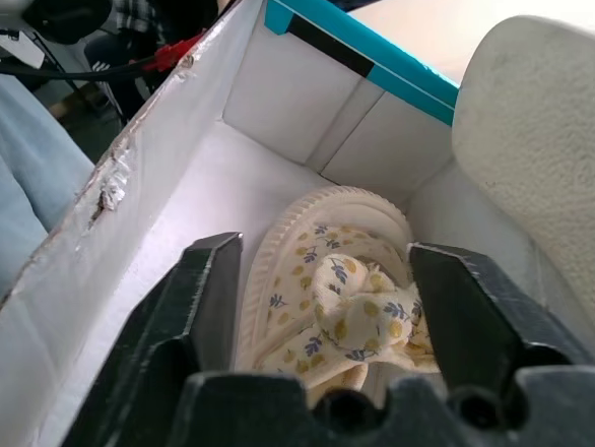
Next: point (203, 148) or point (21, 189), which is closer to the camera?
point (203, 148)

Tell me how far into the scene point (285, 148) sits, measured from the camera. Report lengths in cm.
30.8 cm

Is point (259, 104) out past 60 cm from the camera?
no

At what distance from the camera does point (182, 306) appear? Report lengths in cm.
6.6 cm

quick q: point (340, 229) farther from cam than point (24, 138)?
no

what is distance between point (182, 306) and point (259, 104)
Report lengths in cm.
23.8 cm

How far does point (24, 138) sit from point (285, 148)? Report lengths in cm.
53.5 cm

